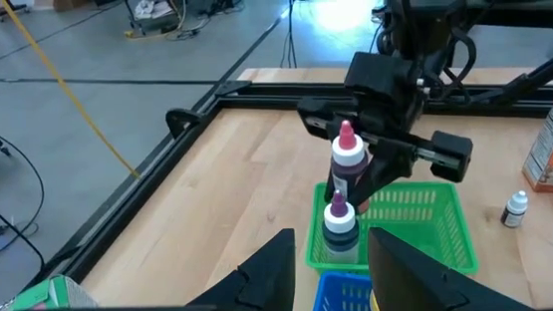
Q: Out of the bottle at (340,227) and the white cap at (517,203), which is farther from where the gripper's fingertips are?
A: The white cap.
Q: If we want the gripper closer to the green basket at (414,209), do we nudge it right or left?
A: Right.
